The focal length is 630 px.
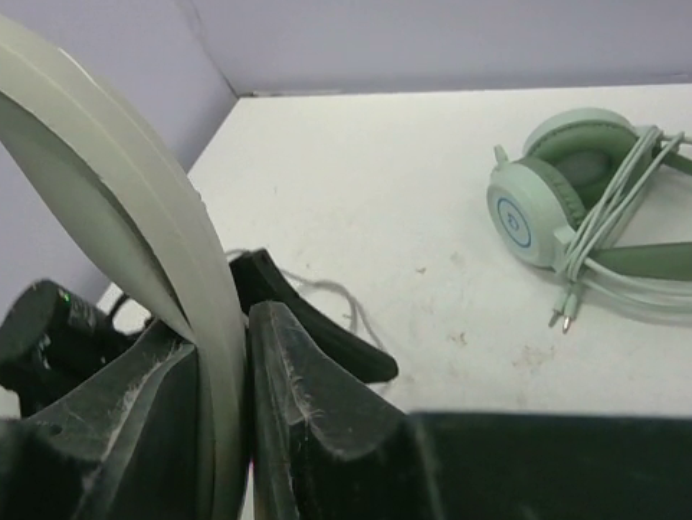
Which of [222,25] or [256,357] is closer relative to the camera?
[256,357]

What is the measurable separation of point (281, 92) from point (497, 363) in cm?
61.4

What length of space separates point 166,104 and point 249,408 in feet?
3.037

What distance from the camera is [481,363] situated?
0.599m

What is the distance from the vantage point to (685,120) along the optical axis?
2.239 feet

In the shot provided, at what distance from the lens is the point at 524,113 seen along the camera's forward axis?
0.775m

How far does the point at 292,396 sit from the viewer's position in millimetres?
87

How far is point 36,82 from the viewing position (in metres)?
0.093

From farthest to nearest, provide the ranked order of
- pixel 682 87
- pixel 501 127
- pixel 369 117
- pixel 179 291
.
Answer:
pixel 369 117, pixel 501 127, pixel 682 87, pixel 179 291

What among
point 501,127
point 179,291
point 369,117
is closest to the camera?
point 179,291

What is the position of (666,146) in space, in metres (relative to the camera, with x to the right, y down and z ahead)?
(0.278, -0.101, 0.597)

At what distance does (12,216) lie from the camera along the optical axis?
0.767 meters

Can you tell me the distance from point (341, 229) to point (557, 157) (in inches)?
10.32

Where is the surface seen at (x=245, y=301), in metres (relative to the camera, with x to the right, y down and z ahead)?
(-0.066, 0.027, 0.400)

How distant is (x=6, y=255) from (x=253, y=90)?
49.4cm

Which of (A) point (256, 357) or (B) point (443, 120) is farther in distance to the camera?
(B) point (443, 120)

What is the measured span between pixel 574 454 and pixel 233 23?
0.983 meters

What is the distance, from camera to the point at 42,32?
0.765 m

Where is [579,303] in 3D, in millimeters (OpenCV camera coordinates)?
(204, 38, 601)

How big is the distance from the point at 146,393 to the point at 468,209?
0.657m

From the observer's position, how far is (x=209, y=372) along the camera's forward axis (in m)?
0.108

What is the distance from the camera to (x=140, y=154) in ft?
0.328

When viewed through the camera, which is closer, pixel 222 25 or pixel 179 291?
pixel 179 291
